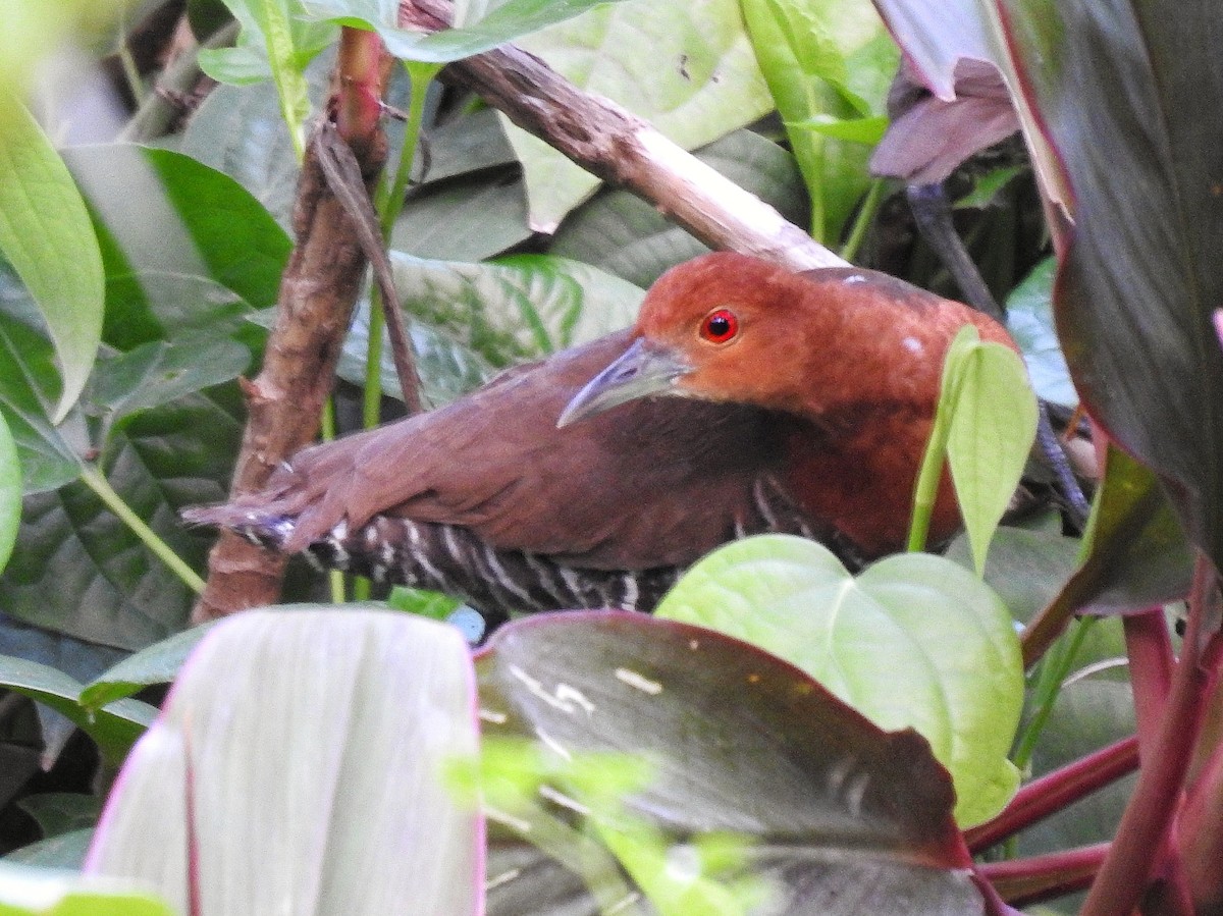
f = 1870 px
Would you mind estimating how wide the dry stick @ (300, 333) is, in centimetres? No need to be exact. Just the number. 2
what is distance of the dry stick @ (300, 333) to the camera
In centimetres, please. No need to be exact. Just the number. 50
